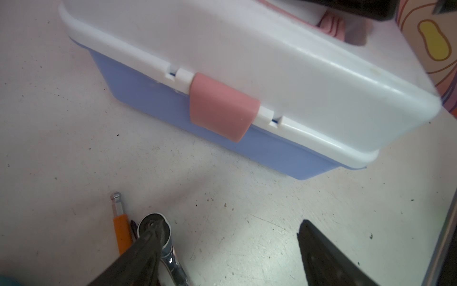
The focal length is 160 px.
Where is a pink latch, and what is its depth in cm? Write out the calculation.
Position in the image: (224, 110)
Edge pixels: (189, 94), (251, 123)
Span in pixels = √((251 − 189)² + (123 − 94)²) = 68 px
Physical span ≈ 4.5 cm
Distance from the camera = focal length × physical span / span in pixels = 160 × 4.5 / 68 = 10.6 cm
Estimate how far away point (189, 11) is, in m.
0.079
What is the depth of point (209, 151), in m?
0.197
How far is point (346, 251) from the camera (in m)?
0.193
